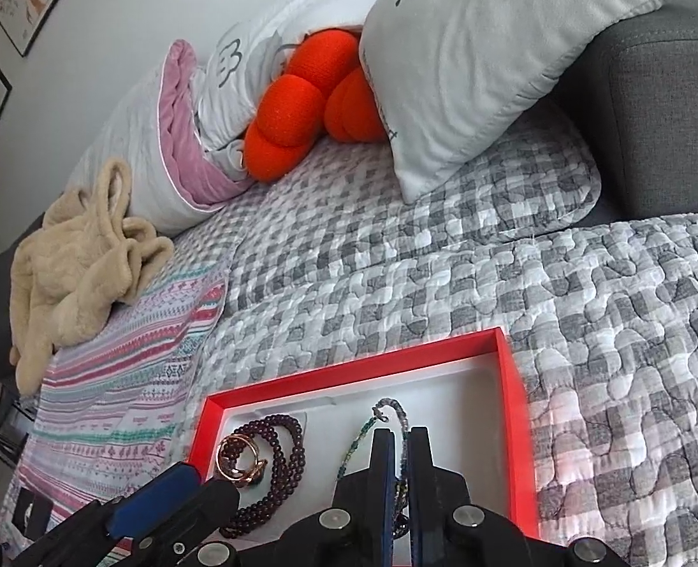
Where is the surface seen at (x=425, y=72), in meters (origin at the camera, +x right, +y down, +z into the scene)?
(0.058, -0.183, 0.297)

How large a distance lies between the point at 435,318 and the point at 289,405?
0.109 metres

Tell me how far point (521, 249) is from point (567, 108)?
23.9 centimetres

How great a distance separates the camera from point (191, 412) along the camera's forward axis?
33.0 centimetres

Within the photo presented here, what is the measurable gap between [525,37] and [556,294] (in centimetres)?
19.2

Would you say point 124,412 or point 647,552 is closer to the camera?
point 647,552

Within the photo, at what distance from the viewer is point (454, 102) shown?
0.965 feet

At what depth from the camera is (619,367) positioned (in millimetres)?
159

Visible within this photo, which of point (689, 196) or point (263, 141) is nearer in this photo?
point (689, 196)

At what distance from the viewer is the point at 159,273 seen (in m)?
0.822

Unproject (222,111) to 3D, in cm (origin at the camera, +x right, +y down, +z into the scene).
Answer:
(-28.7, -38.8, 78.5)

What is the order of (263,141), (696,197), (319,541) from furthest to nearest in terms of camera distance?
(263,141) → (696,197) → (319,541)

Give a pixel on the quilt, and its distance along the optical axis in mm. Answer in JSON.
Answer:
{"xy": [667, 370], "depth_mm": 140}

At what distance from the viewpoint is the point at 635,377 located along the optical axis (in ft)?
0.490

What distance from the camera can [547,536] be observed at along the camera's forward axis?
0.407 feet

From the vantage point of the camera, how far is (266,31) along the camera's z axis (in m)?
0.675

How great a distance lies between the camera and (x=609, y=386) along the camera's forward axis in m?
0.155

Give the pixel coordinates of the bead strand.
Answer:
(285, 466)

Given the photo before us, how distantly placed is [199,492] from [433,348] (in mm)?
121

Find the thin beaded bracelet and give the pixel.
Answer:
[390, 411]
